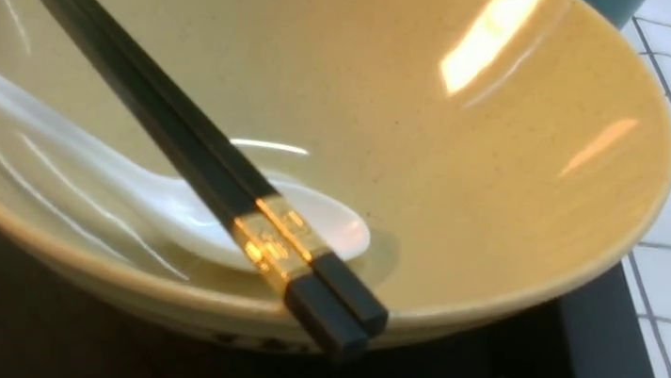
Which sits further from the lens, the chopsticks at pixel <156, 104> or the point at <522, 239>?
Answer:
the point at <522, 239>
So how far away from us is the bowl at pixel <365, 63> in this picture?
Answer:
approximately 12.8 inches
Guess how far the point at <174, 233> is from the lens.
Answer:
approximately 9.8 inches
